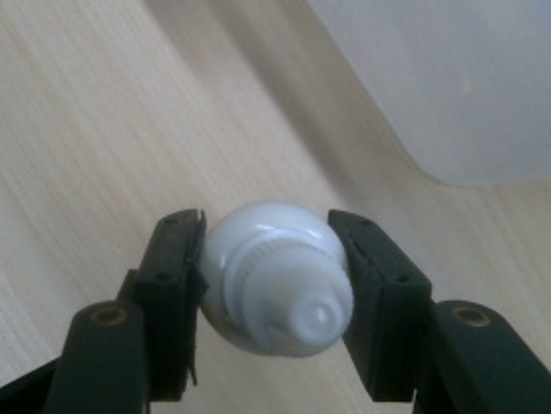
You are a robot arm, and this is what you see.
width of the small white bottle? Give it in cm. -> 2.8cm
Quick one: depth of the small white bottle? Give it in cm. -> 7.2cm
